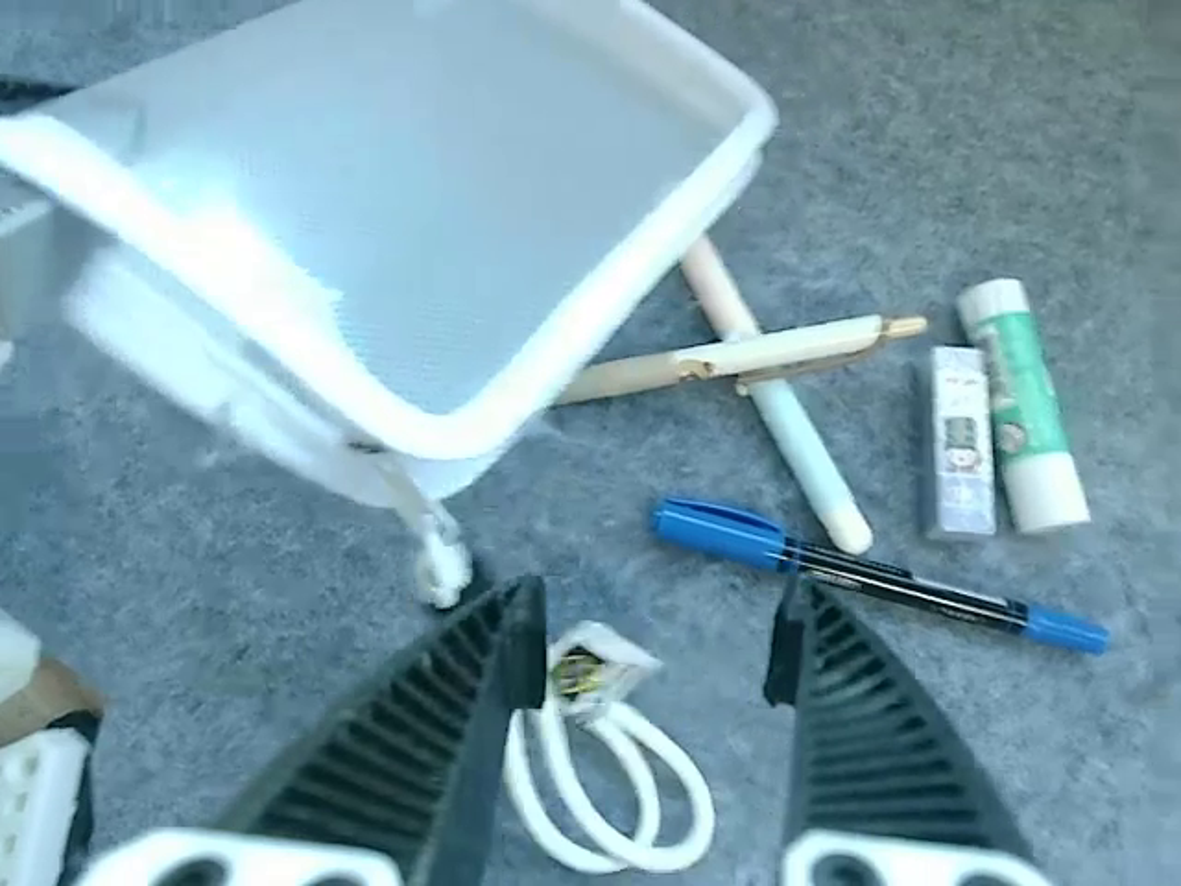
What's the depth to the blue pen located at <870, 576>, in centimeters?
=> 24.9 cm.
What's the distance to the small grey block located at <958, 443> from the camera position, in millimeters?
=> 255 mm.
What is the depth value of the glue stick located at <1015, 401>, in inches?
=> 10.2 in.
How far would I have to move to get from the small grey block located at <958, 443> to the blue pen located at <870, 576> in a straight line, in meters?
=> 0.049 m.
